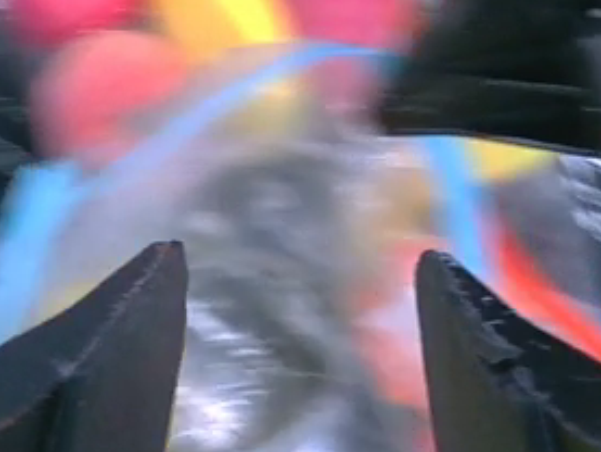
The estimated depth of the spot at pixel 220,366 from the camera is 0.45 m.
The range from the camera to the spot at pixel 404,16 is 0.44 m.
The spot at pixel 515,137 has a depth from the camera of 0.24 m.
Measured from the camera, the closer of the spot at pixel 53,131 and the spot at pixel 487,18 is the spot at pixel 487,18.
